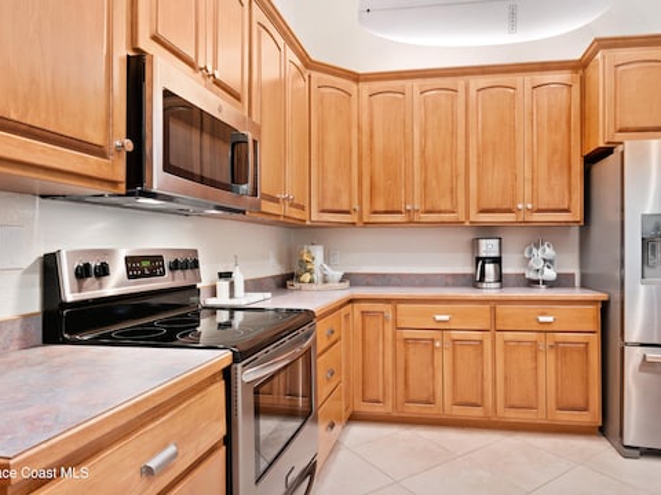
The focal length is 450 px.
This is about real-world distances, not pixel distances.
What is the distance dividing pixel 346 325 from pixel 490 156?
148 cm

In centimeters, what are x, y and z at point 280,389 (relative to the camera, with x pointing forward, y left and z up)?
(164, 18, -51)

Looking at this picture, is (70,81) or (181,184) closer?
(70,81)

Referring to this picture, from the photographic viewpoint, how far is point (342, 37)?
140 inches

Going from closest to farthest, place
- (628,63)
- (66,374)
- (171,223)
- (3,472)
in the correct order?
1. (3,472)
2. (66,374)
3. (171,223)
4. (628,63)

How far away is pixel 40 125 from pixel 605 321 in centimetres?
286

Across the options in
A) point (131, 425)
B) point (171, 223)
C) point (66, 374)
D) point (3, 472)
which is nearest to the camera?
point (3, 472)

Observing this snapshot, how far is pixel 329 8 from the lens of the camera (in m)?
3.57

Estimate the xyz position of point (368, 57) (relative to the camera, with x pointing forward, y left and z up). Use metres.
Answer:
(3.51, -0.30, 1.49)

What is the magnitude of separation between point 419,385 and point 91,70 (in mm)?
2403

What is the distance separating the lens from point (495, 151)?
2952mm

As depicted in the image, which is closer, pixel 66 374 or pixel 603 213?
pixel 66 374

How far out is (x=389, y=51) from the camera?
3463 mm

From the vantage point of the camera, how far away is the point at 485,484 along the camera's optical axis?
2134 mm

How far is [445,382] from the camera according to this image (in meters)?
2.78

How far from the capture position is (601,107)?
2561 millimetres

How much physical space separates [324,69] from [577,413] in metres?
2.72

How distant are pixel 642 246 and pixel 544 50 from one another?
5.49ft

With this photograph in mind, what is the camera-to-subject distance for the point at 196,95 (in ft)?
5.15

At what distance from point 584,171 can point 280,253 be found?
2.19 m

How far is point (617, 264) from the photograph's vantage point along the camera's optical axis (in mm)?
2434

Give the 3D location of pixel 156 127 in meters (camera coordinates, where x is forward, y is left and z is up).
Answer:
(1.38, 0.51, 0.35)
